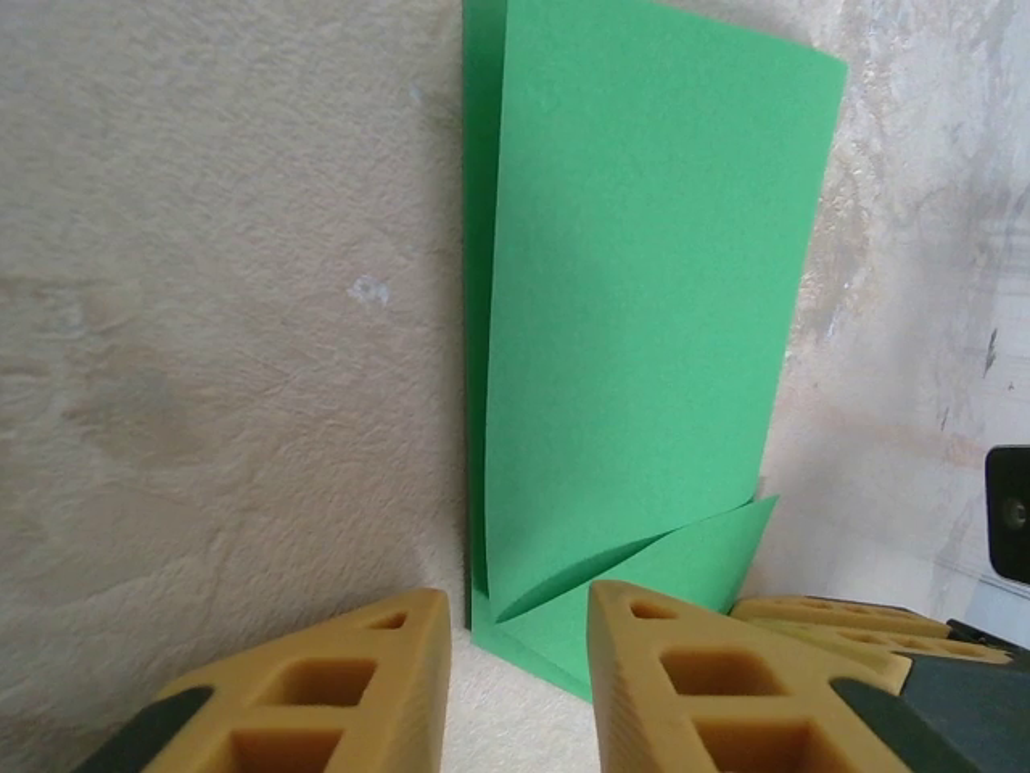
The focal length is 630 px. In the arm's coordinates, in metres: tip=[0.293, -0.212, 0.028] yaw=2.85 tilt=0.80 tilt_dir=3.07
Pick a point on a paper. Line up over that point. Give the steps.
Paper: pixel (641, 184)
Where the gripper would land: (463, 579)
Offset right in the image ≈ 0.037 m
Offset up in the image ≈ 0.061 m
Image right, in the arm's axes = (cos(yaw), sin(yaw)) = (cos(2.85), sin(2.85)) = (-0.958, 0.287)
Image up, in the arm's axes = (-sin(yaw), cos(yaw)) = (-0.287, -0.958)
Move = offset right · image right + offset up · image up = 0.037 · (-0.958, 0.287) + 0.061 · (-0.287, -0.958) = (-0.053, -0.048) m
New position = tip + move = (0.293, -0.212) + (-0.053, -0.048) = (0.240, -0.260) m
Length of the move = √((-0.053)² + (-0.048)²) = 0.072 m
Already lined up (within 0.02 m)? 0.072 ≥ 0.02, so no
